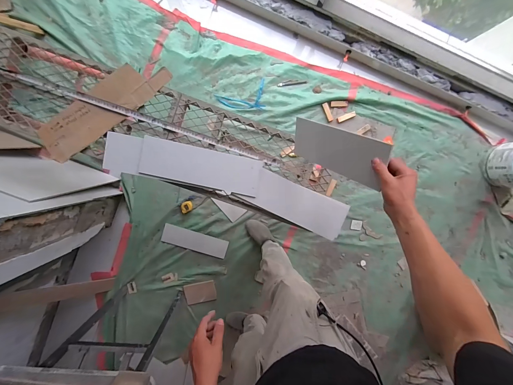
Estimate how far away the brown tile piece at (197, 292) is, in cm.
152.2
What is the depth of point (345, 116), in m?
1.429
